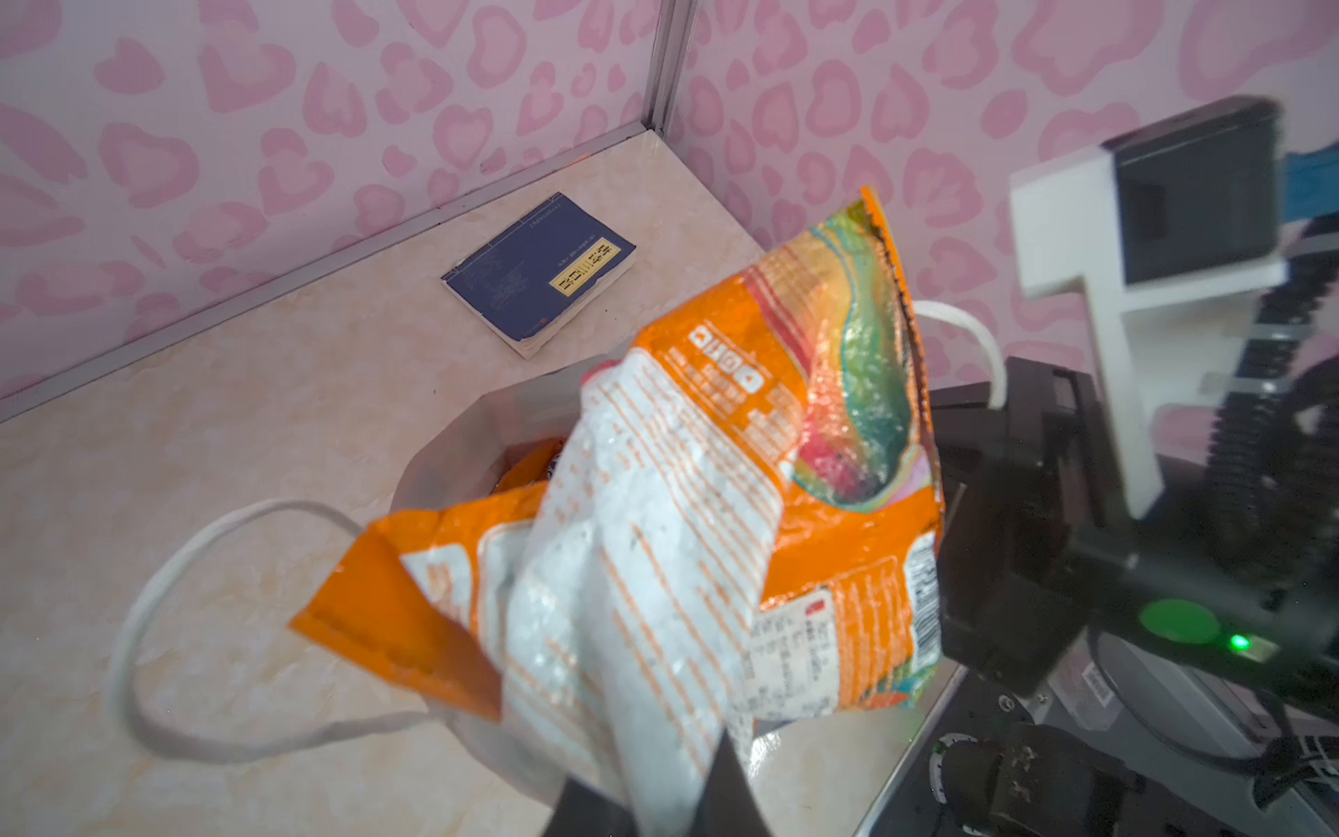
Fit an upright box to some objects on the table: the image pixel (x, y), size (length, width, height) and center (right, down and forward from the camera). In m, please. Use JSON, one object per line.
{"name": "dark blue book", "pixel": [535, 275], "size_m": [0.181, 0.132, 0.021], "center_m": [-0.144, -0.159, 0.534]}

